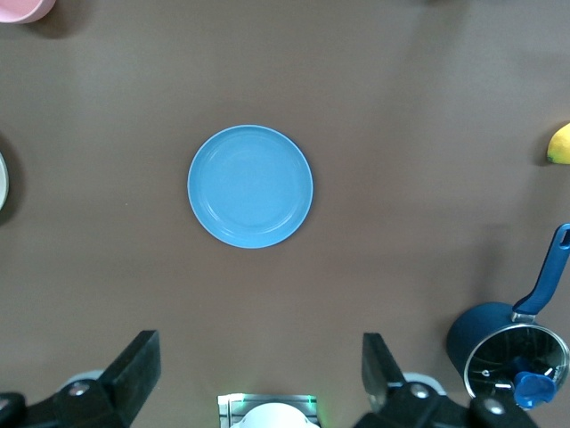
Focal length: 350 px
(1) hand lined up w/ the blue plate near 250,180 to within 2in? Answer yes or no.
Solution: No
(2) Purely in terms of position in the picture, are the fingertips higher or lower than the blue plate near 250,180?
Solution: Lower
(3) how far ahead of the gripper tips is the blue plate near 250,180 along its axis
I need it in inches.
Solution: 16.3in
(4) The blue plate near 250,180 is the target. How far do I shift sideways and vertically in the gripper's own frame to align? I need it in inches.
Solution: Left 1.8in, then up 2.7in
